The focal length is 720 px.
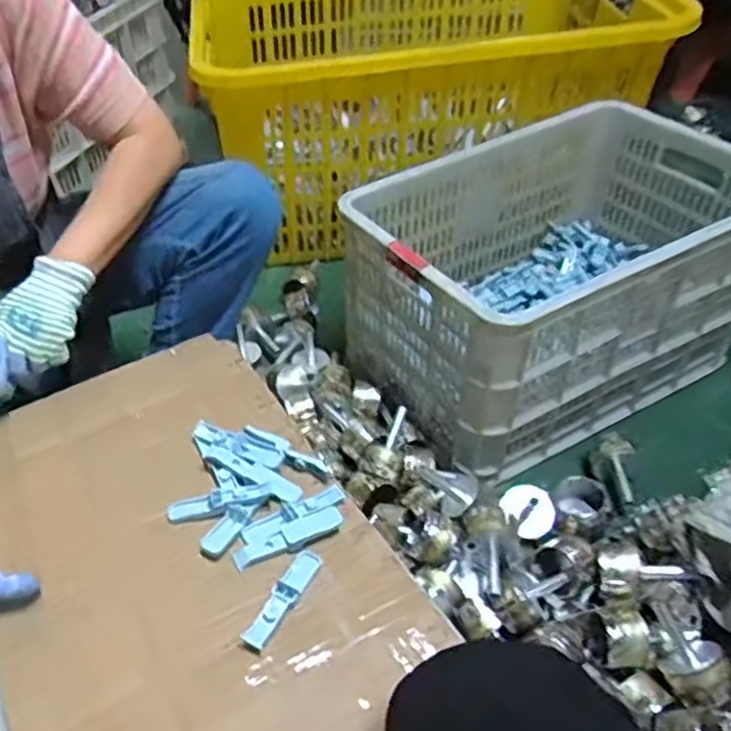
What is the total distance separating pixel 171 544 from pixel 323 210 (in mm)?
908

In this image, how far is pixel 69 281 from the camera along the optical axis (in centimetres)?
75.6

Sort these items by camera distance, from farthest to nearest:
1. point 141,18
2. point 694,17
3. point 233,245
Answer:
point 141,18
point 694,17
point 233,245

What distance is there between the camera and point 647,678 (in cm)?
78.3

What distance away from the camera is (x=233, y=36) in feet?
5.462

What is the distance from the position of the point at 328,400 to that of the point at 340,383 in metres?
0.046

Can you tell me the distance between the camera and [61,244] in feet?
2.536

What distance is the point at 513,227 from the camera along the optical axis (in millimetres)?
1308

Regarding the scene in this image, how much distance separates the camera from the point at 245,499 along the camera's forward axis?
0.637 metres

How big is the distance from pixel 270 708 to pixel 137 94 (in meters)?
0.676

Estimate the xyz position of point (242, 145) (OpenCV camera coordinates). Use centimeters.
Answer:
(-22.4, -39.0, 130.3)

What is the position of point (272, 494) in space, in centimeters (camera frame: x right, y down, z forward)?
(-8.6, 11.9, 64.6)

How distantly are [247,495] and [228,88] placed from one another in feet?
2.740

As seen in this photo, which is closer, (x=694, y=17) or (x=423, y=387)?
(x=423, y=387)

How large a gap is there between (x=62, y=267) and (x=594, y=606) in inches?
27.53

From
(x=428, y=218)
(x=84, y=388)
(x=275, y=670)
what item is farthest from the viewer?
(x=428, y=218)

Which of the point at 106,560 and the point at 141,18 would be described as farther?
the point at 141,18

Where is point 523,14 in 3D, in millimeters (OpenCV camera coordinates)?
(349, -801, 1811)

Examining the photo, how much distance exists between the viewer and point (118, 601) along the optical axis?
0.577m

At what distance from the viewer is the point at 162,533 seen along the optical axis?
0.631 m

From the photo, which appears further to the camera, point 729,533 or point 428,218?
point 428,218

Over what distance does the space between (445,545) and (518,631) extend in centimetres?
12.4

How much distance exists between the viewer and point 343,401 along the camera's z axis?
3.559 ft
